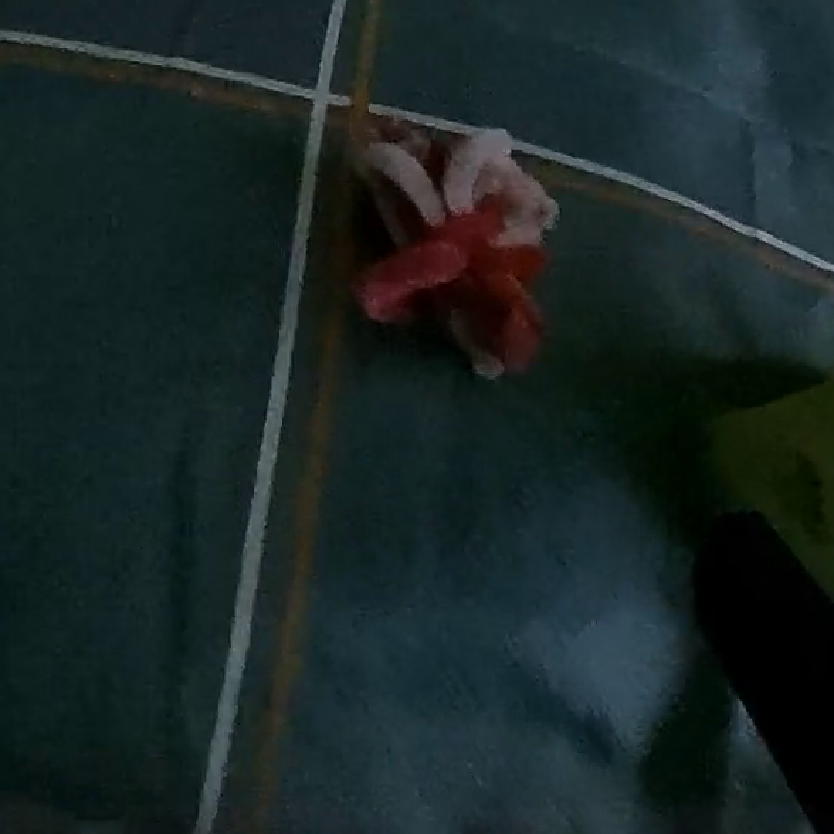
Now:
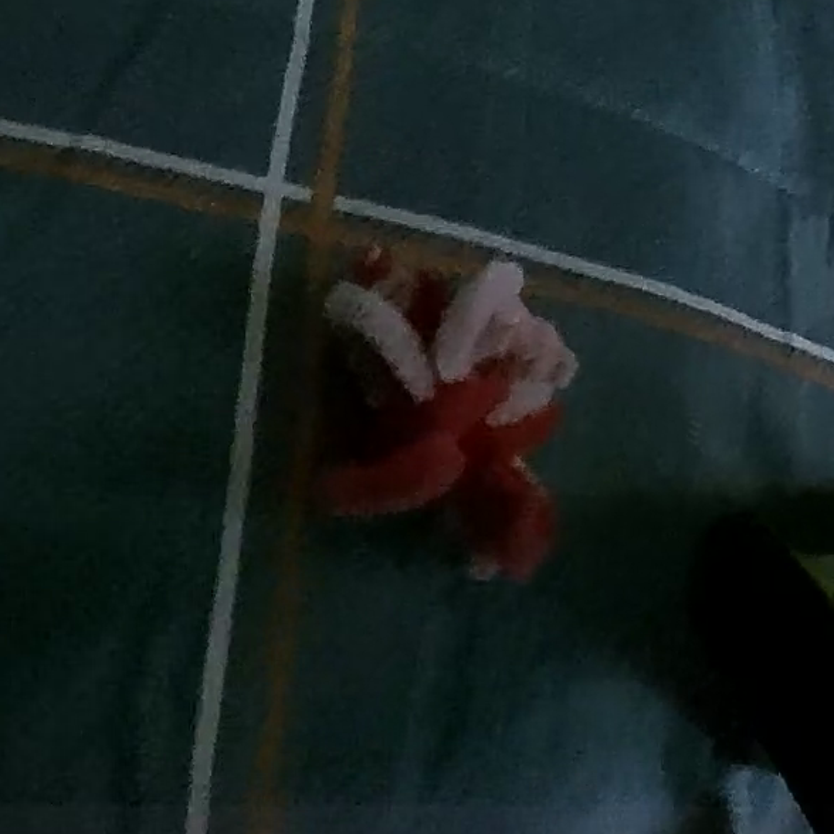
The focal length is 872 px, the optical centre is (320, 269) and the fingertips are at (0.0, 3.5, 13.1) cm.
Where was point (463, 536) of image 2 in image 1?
[469, 340]
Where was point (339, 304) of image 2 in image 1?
[368, 154]
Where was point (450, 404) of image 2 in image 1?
[455, 225]
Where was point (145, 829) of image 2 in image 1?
[198, 593]
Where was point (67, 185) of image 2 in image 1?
[156, 92]
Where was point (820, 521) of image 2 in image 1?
[793, 385]
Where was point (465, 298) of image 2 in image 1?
[466, 150]
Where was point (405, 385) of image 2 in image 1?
[420, 212]
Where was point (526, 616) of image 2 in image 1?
[528, 425]
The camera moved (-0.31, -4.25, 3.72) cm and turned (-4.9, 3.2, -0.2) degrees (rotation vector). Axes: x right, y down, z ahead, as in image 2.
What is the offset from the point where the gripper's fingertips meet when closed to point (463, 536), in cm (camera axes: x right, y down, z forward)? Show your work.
In image 1: (469, 340)
Lens distortion: small
Corrected for the turn = (469, 340) rotated by (4.9, -3.2, 0.2) degrees = (419, 265)
Shift in y = 265 − 536 = -271 px
Pixels from centre = 265 − 269 = -4 px
Depth = (focal length × move down − pixels from centre × move ahead) ÷ shift = (872 × (-4.25) − (-4) × 3.72) ÷ (-271) = (-3706 − (-14.88)) ÷ (-271) = -3691.12 ÷ (-271) = 13.6 cm
Right of the camera ≈ 2.3 cm
Down from the camera ≈ 4.4 cm
From the fingertips = (right, down, depth) − fingertips = (2.3, 4.4, 13.6) − (0.0, 3.5, 13.1) = (2.3, 0.9, 0.5) cm
Would closing now pinch that exact spot? maybe
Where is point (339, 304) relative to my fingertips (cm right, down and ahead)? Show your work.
In image 1: (368, 154)
Lens distortion: small
Corrected for the turn = (368, 154) rotated by (4.9, -3.2, 0.2) degrees = (320, 77)
Shift in y = 77 − 304 = -227 px
Pixels from centre = 77 − 269 = -192 px
Depth = (focal length × move down − pixels from centre × move ahead) ÷ shift = (872 × (-4.25) − (-192) × 3.72) ÷ (-227) = (-3706 − (-714.24)) ÷ (-227) = -2991.76 ÷ (-227) = 13.2 cm
Right of the camera = (x − centre x) × depth ÷ focal length = (339 − 320) × 13.2 ÷ 872 = 0.3 cm
Down from the camera = (y − centre y) × depth ÷ focal length = (304 − 269) × 13.2 ÷ 872 = 0.5 cm
From the fingertips = (right, down, depth) − fingertips = (0.3, 0.5, 13.2) − (0.0, 3.5, 13.1) = (0.3, -3.0, 0.1) cm
Would closing now pinch that exact spot? no
